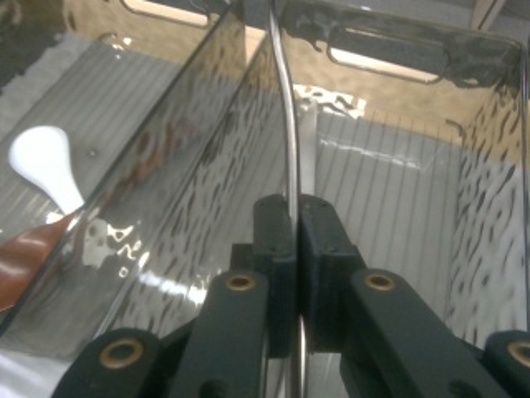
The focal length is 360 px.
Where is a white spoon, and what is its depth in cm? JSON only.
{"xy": [45, 166], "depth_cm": 24.6}
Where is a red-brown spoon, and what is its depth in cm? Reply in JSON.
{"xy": [9, 267], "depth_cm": 20.3}
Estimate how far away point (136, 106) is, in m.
0.293
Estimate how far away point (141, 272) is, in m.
0.152
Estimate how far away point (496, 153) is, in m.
0.210
